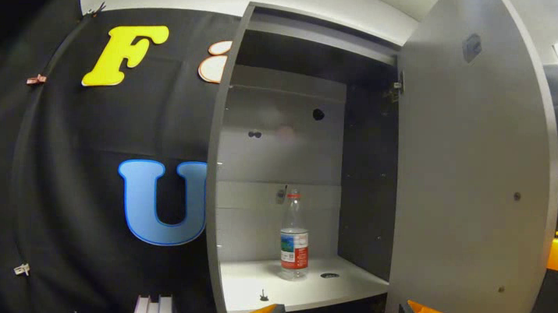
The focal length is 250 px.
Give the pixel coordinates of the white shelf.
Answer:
(257, 287)

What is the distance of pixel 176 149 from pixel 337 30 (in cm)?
59.8

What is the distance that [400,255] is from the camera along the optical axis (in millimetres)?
387

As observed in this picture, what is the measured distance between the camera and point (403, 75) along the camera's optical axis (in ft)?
1.462

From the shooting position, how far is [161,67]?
785 mm

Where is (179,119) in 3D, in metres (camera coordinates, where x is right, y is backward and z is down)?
(-0.338, -0.784, -0.146)

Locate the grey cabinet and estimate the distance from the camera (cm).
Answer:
[304, 61], 58.8 cm

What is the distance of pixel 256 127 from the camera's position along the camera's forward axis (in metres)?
0.663

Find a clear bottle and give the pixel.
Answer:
[295,235]

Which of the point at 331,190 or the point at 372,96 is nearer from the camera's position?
the point at 372,96

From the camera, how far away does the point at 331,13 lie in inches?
44.35

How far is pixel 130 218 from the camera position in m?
0.680

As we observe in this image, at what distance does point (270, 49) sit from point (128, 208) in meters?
0.656

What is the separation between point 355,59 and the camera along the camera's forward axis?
509 millimetres

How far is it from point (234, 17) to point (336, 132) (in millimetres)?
753

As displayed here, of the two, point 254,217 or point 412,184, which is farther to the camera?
point 254,217

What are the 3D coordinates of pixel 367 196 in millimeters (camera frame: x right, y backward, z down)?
(206, -552, 106)

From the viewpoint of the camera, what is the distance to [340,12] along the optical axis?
3.723ft

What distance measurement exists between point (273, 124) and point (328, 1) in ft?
3.447

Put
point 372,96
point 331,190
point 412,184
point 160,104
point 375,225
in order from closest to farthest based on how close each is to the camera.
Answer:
1. point 412,184
2. point 375,225
3. point 372,96
4. point 331,190
5. point 160,104
